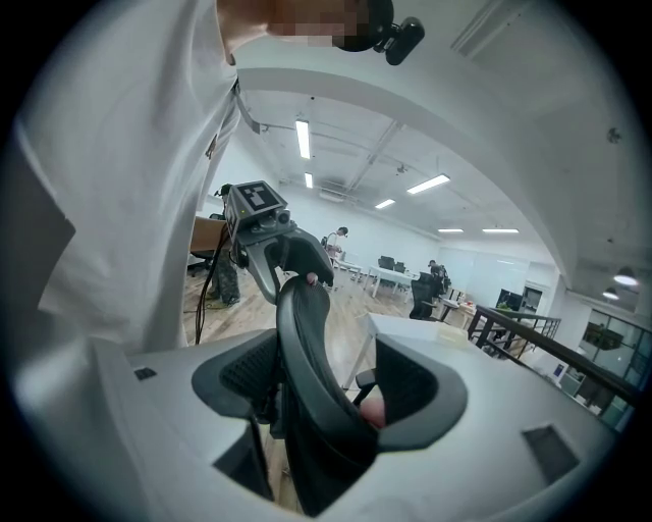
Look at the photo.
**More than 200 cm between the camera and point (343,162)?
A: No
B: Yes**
B

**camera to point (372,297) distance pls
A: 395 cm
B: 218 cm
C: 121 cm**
A

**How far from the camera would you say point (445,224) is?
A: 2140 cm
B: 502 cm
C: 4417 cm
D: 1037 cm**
B

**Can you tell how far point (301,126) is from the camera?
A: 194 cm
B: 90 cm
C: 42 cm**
A

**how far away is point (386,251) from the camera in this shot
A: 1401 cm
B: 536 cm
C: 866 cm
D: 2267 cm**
B

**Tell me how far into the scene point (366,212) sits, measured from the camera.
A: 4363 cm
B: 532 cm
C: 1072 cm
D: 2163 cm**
B

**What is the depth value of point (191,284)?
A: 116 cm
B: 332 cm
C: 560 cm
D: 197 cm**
D

